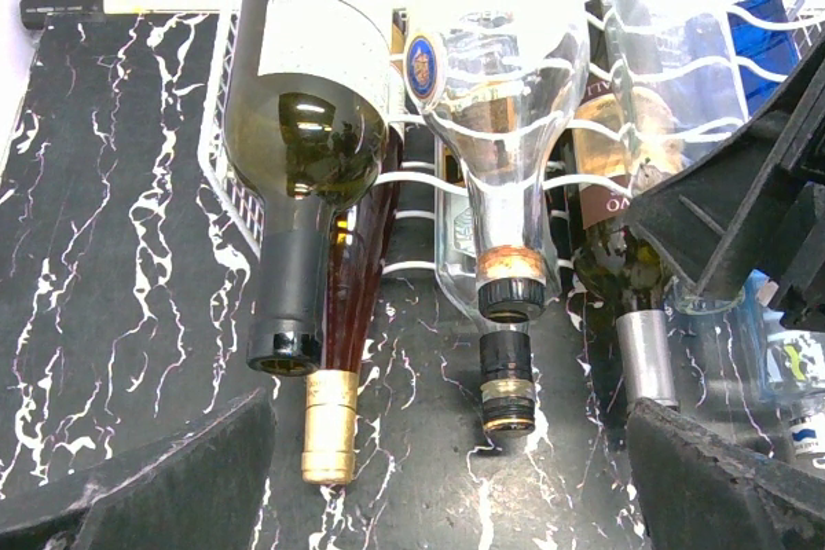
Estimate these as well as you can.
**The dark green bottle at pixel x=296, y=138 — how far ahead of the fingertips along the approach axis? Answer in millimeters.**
145

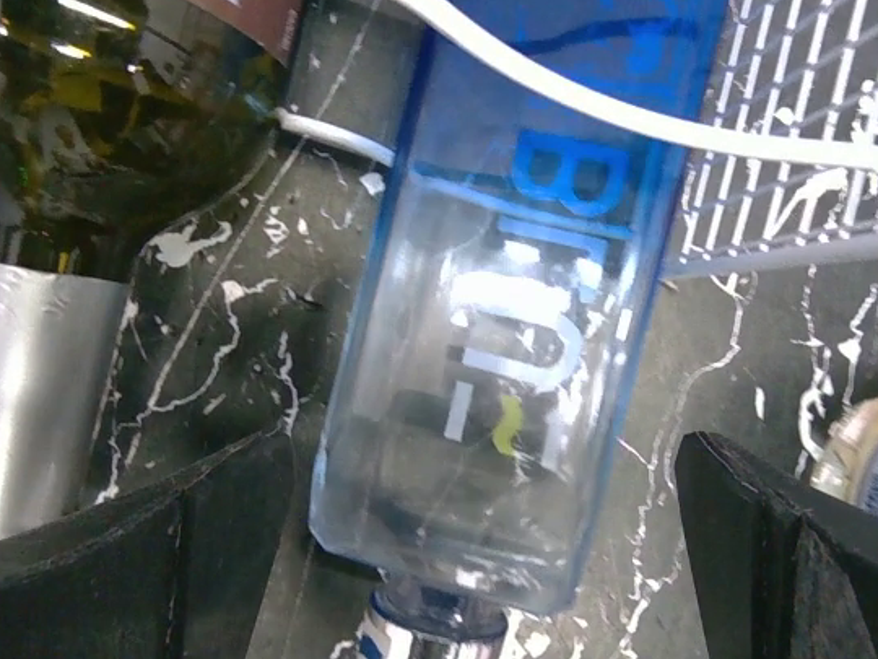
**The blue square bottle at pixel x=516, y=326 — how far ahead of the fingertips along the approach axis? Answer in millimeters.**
14

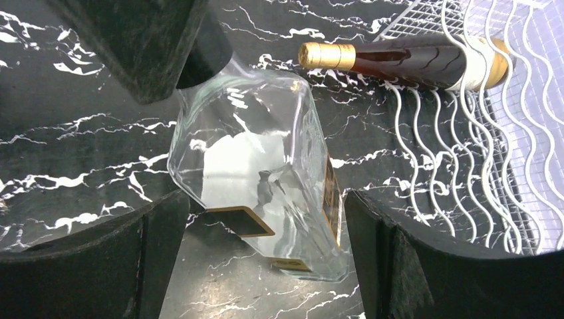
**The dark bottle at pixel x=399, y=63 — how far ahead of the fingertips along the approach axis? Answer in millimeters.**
241

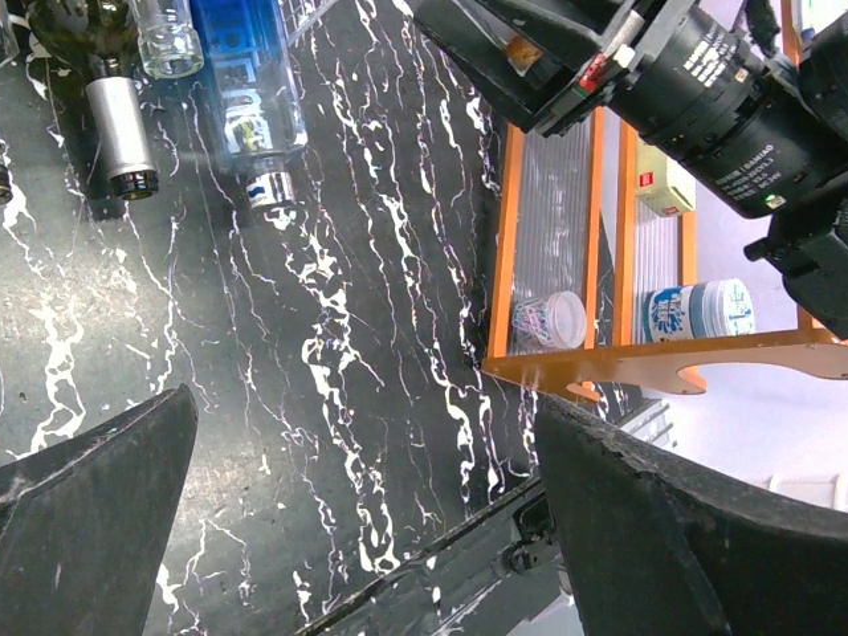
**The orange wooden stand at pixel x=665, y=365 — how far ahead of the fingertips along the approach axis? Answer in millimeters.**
196

